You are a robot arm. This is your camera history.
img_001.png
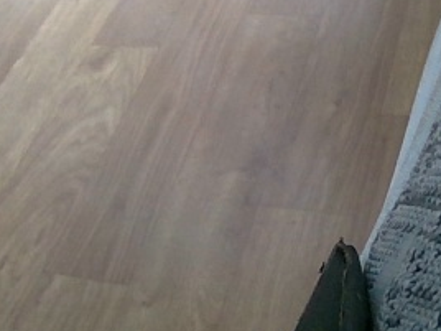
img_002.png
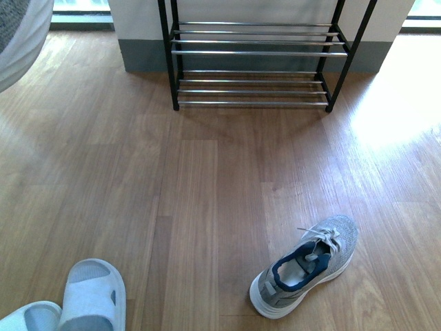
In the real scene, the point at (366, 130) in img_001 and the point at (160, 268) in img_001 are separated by 25.0 cm, point to point.
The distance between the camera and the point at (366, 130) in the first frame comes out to 67.0 cm.
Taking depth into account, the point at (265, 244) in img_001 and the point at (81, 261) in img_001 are 20.3 cm apart.
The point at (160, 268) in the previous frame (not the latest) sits 66.8 cm from the camera.
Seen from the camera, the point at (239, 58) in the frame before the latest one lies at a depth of 80.1 cm.
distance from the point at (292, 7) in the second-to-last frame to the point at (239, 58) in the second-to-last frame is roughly 10.1 cm
